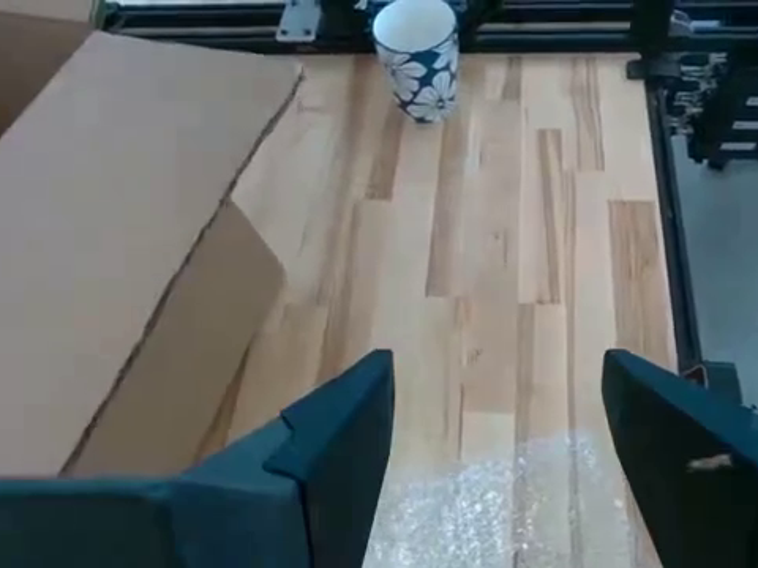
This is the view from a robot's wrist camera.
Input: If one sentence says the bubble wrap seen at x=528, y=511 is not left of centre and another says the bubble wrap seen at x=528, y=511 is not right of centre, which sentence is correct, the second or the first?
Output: The first.
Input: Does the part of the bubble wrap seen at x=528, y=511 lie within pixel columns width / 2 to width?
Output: Yes.
